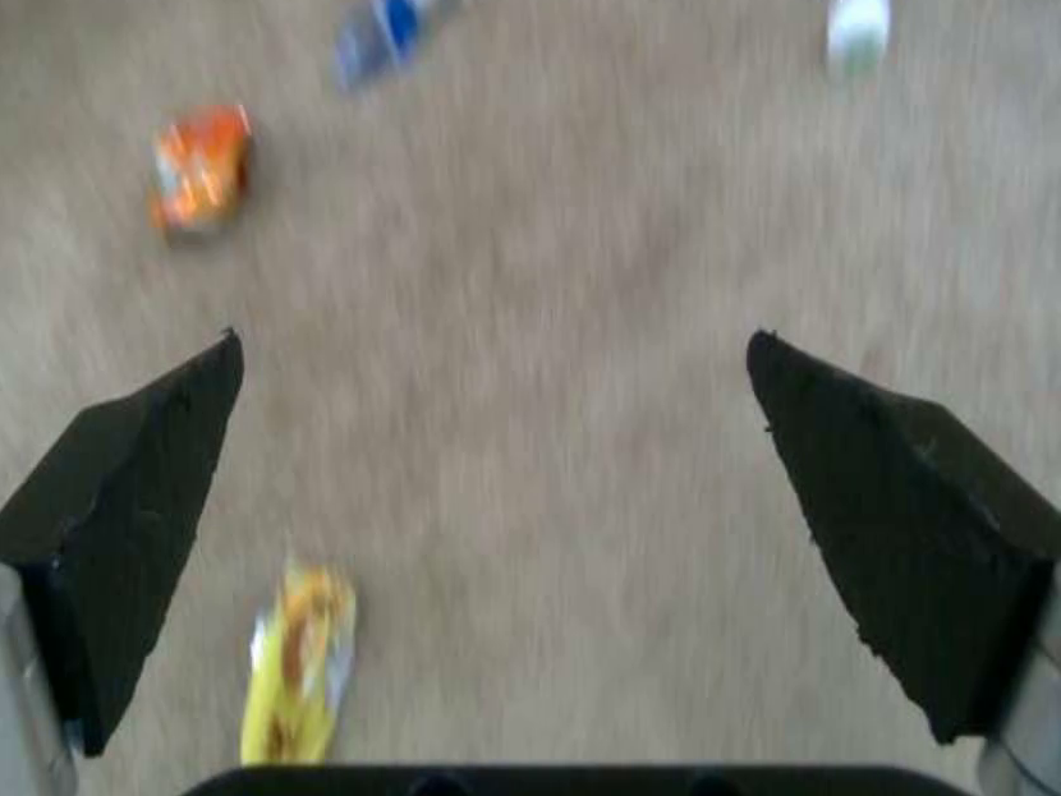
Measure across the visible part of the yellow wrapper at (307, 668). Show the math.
Actual span ≈ 5.2 cm
Opposite edges: (251, 658), (350, 677)
Span in pixels = √((350 − 251)² + (677 − 658)²) = 101 px
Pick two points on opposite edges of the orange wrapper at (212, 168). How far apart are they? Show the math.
Actual span ≈ 6.6 cm
Opposite edges: (155, 164), (248, 171)
Span in pixels = √((248 − 155)² + (171 − 164)²) = 93 px
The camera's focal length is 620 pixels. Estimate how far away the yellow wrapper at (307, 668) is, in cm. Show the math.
Depth = focal length × actual span ÷ span in pixels = 620 × 5.2 ÷ 101 = 31.9 cm
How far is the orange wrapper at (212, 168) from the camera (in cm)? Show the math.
Depth = focal length × actual span ÷ span in pixels = 620 × 6.6 ÷ 93 = 44.0 cm
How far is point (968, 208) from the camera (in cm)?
33.5
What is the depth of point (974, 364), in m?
0.310
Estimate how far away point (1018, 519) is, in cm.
7.3
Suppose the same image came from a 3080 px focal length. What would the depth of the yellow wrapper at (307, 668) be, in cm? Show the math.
Depth = focal length × actual span ÷ span in pixels = 3080 × 5.2 ÷ 101 = 158.6 cm
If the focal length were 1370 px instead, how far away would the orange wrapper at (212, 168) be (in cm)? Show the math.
Depth = focal length × actual span ÷ span in pixels = 1370 × 6.6 ÷ 93 = 97.2 cm
